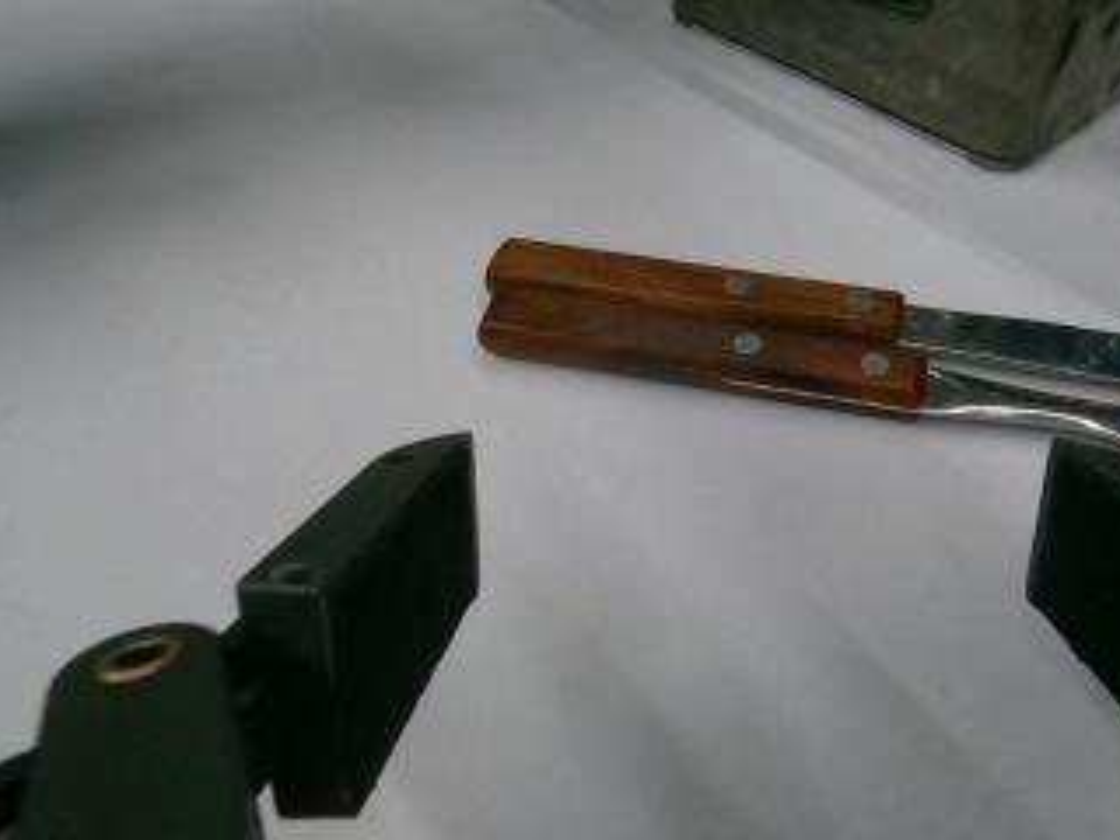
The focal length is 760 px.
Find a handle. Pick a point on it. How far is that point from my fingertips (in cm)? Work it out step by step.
Where the fingertips would meet: at (738, 464), depth ≈ 11.2 cm
Handle: at (799, 306), depth ≈ 16.6 cm
Forward = object depth − fingertip depth = 16.6 − 11.2 = 5.4 cm
Right of the fingertips ≈ 1.8 cm
Down from the fingertips ≈ -3.1 cm
Straight-line distance = √(forward² + right² + down²) = √(5.4² + 1.8² + (-3.1)²) = 6.5 cm
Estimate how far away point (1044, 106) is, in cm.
19.4
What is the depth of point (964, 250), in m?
0.188
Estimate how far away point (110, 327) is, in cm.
19.5
